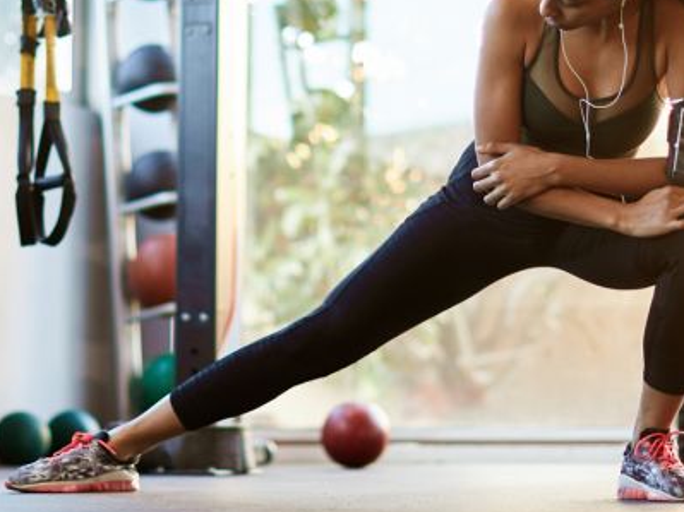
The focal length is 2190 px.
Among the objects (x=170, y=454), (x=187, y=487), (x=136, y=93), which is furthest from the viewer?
(x=136, y=93)

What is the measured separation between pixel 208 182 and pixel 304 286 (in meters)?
1.55

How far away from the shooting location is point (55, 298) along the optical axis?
638 centimetres

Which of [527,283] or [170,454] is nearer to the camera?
[170,454]

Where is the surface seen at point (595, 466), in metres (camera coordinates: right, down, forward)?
(0.63, 0.52, 5.56)

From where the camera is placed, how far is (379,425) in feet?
18.4

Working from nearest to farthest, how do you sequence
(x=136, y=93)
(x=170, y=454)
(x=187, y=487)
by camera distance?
(x=187, y=487)
(x=170, y=454)
(x=136, y=93)

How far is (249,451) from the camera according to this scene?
5.21 metres

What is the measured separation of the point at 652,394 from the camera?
3.75 metres

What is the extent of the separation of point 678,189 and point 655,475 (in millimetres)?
480

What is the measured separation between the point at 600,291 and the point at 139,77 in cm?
146

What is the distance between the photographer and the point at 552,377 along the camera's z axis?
6436 mm

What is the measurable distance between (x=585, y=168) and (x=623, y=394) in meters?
2.75

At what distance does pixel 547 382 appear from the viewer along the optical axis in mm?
6440

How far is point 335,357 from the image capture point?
371 cm

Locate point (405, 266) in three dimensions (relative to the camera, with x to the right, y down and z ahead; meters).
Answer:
(0.11, 0.02, 3.71)

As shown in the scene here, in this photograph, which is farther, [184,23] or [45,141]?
[184,23]

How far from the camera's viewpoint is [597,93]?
3772mm

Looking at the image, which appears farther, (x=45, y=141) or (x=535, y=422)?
(x=535, y=422)

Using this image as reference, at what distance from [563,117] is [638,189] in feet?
0.60

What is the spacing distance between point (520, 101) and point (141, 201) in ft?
8.88

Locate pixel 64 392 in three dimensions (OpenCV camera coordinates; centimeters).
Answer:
(-81, 40, 640)

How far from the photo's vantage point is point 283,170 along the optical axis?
675 centimetres
